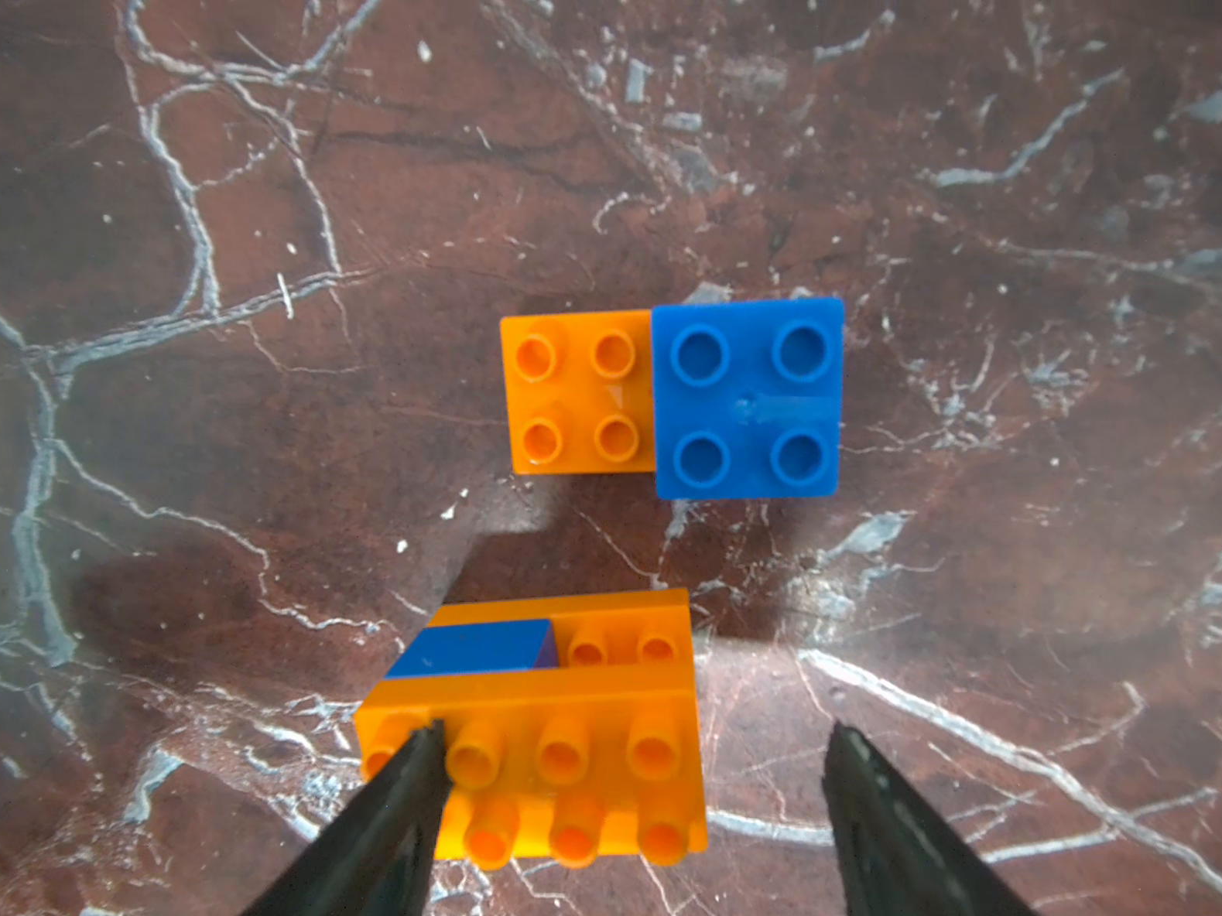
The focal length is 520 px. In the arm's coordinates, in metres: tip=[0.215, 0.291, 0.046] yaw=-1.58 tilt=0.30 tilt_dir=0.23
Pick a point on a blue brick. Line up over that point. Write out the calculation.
Blue brick: pixel (493, 646)
Spot straight below the gripper: (636, 753)
Offset right in the image ≈ -0.031 m
Offset up in the image ≈ 0.010 m
Image right, in the arm's axes = (cos(yaw), sin(yaw)) = (cos(-1.58), sin(-1.58)) = (-0.009, -1.000)
Image up, in the arm's axes = (-sin(yaw), cos(yaw)) = (1.000, -0.009)
Move = offset right * image right + offset up * image up = -0.031 * (-0.009, -1.000) + 0.010 * (1.000, -0.009) = (0.010, 0.031) m
New position = tip + move = (0.215, 0.291) + (0.010, 0.031) = (0.225, 0.322) m
Length of the move = sqrt(0.010^2 + 0.031^2) = 0.033 m
Already lined up (within 0.02 m)? 0.033 >= 0.02, so no
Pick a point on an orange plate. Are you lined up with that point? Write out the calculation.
Orange plate: pixel (576, 759)
Spot straight below the gripper: (636, 753)
Offset right in the image ≈ -0.010 m
Offset up in the image ≈ 0.000 m
Image right, in the arm's axes = (cos(yaw), sin(yaw)) = (cos(-1.58), sin(-1.58)) = (-0.009, -1.000)
Image up, in the arm's axes = (-sin(yaw), cos(yaw)) = (1.000, -0.009)
Move = offset right * image right + offset up * image up = -0.010 * (-0.009, -1.000) + 0.000 * (1.000, -0.009) = (0.000, 0.010) m
New position = tip + move = (0.215, 0.291) + (0.000, 0.010) = (0.215, 0.301) m
Length of the move = sqrt(0.000^2 + 0.010^2) = 0.010 m
Lined up (within 0.02 m)? 0.010 < 0.02, so yes
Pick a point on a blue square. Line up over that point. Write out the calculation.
Blue square: pixel (746, 372)
Spot straight below the gripper: (636, 753)
Offset right in the image ≈ 0.018 m
Offset up in the image ≈ 0.064 m
Image right, in the arm's axes = (cos(yaw), sin(yaw)) = (cos(-1.58), sin(-1.58)) = (-0.009, -1.000)
Image up, in the arm's axes = (-sin(yaw), cos(yaw)) = (1.000, -0.009)
Move = offset right * image right + offset up * image up = 0.018 * (-0.009, -1.000) + 0.064 * (1.000, -0.009) = (0.064, -0.019) m
New position = tip + move = (0.215, 0.291) + (0.064, -0.019) = (0.279, 0.272) m
Length of the move = sqrt(0.064^2 + (-0.019)^2) = 0.067 m
Already lined up (within 0.02 m)? 0.067 >= 0.02, so no
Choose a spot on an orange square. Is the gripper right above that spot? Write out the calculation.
Orange square: pixel (580, 414)
Spot straight below the gripper: (636, 753)
Offset right in the image ≈ -0.014 m
Offset up in the image ≈ 0.056 m
Image right, in the arm's axes = (cos(yaw), sin(yaw)) = (cos(-1.58), sin(-1.58)) = (-0.009, -1.000)
Image up, in the arm's axes = (-sin(yaw), cos(yaw)) = (1.000, -0.009)
Move = offset right * image right + offset up * image up = -0.014 * (-0.009, -1.000) + 0.056 * (1.000, -0.009) = (0.056, 0.013) m
New position = tip + move = (0.215, 0.291) + (0.056, 0.013) = (0.271, 0.304) m
Length of the move = sqrt(0.056^2 + 0.013^2) = 0.057 m
Lined up (within 0.02 m)? 0.057 >= 0.02, so no
